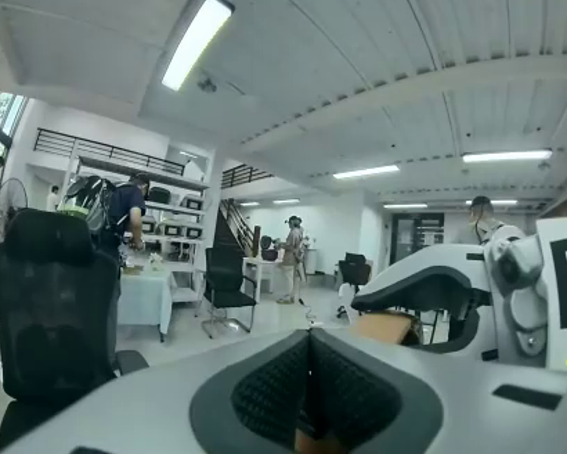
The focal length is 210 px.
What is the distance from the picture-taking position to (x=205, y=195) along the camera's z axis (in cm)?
327.2

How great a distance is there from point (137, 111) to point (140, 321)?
2.604 m

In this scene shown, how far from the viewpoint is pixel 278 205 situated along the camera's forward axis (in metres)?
5.531

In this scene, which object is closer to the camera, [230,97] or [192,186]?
[230,97]

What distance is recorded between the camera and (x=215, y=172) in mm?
3384

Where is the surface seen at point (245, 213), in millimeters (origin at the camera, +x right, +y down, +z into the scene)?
(-1103, -382, 6034)

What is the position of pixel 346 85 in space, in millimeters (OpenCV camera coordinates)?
(632, -1514, 1904)

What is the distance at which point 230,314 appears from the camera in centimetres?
270.8

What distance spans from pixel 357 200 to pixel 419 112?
103.16 inches

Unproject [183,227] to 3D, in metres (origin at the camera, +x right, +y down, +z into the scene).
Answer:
(-1.394, 0.006, 2.805)

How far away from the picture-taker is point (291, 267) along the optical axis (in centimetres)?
372.3

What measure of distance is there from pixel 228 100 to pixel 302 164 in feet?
7.053

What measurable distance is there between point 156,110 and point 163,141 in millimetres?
4994

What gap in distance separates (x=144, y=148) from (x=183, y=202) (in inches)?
211.70

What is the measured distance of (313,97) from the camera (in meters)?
2.204

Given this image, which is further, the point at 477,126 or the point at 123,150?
the point at 123,150

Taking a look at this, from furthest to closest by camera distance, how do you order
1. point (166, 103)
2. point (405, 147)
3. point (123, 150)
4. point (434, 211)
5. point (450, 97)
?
point (123, 150) > point (434, 211) > point (405, 147) > point (166, 103) > point (450, 97)

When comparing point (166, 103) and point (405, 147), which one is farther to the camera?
point (405, 147)

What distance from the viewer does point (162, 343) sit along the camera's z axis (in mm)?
1752

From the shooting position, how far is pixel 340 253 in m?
4.687

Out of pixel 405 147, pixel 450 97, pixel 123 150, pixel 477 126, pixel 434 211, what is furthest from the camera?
pixel 123 150

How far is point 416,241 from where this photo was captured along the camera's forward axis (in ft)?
14.853

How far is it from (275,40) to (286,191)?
3.542 m
